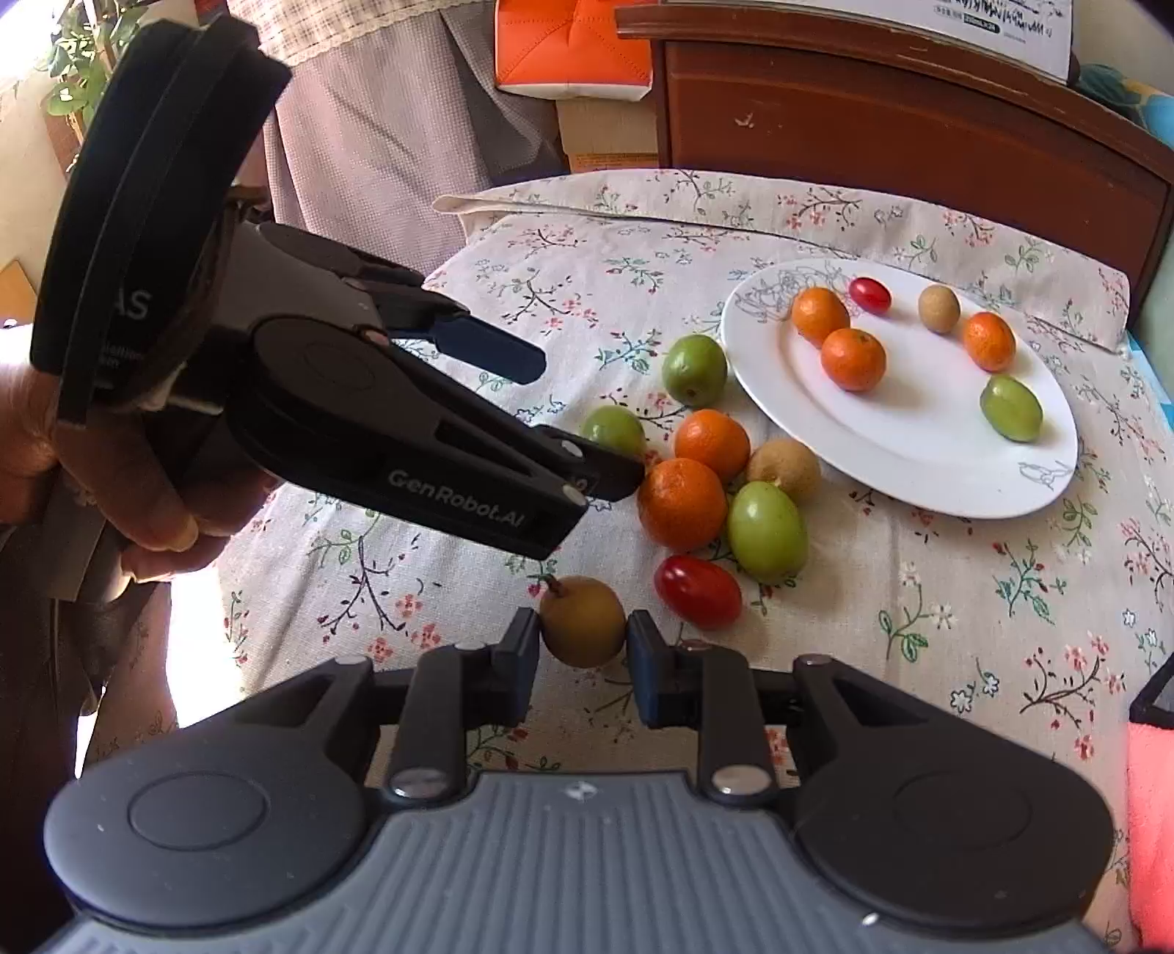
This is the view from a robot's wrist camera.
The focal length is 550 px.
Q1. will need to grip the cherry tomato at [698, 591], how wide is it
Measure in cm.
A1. 2.0 cm

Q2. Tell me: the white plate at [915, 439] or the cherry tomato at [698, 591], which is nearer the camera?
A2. the cherry tomato

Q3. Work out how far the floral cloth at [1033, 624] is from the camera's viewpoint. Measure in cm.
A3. 15.3 cm

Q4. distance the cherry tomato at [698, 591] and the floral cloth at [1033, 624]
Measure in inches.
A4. 5.5 in

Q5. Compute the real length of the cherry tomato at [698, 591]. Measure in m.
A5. 0.031 m

